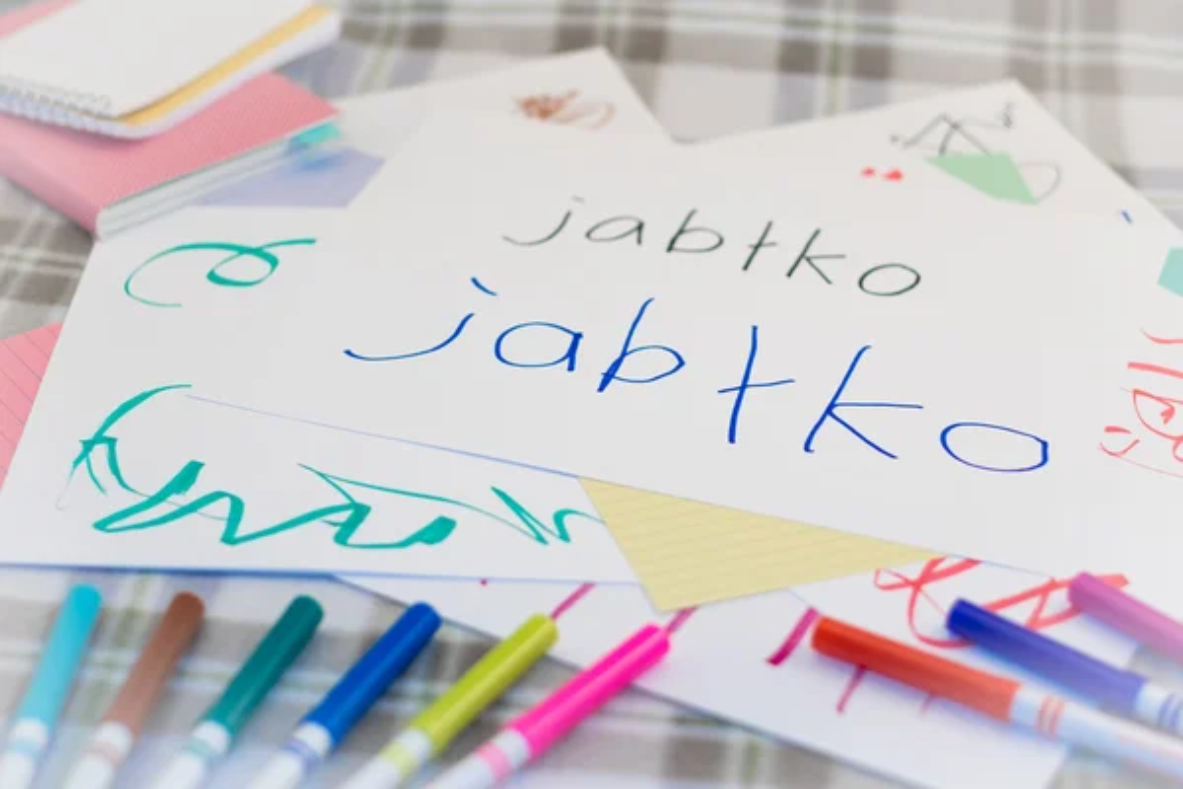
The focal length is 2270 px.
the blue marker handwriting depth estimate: 73.2 cm
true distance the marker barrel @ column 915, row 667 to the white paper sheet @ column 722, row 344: 16.2 cm
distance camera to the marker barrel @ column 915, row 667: 62.9 cm
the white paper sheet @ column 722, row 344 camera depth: 75.3 cm
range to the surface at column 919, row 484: 69.3 cm
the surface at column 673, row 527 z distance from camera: 68.1 cm
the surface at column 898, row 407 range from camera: 72.3 cm
